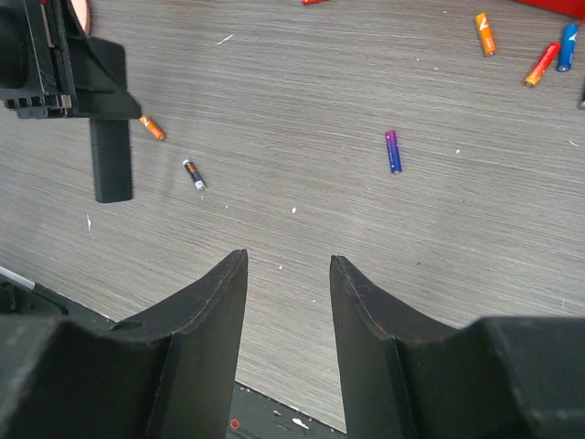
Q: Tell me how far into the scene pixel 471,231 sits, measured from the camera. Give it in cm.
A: Roughly 32.9 cm.
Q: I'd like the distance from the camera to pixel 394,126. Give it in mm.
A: Roughly 365 mm.
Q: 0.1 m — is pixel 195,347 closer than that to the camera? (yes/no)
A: Yes.
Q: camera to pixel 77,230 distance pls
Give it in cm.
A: Roughly 46.7 cm.
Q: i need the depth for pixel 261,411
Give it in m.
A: Roughly 0.360 m.
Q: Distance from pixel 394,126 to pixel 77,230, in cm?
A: Roughly 41.5 cm.
